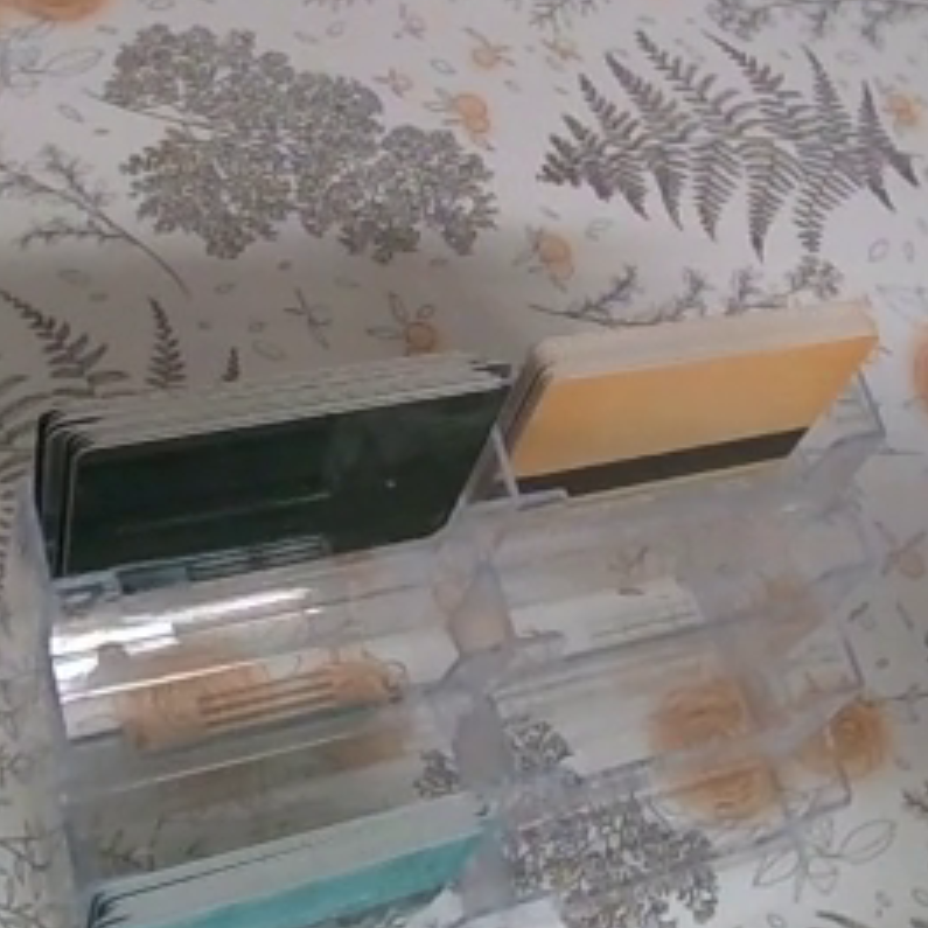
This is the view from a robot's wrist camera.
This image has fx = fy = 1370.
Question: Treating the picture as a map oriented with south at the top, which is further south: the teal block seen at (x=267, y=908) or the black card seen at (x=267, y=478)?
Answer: The black card

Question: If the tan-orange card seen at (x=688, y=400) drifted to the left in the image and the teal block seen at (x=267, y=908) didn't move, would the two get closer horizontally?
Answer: Yes

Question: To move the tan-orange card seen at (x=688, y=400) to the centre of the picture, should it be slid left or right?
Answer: Left

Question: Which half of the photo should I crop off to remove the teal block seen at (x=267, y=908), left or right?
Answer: Left

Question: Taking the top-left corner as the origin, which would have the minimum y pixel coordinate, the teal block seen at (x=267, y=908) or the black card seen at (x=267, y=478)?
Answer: The black card

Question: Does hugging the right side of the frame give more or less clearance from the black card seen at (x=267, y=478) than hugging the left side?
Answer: More

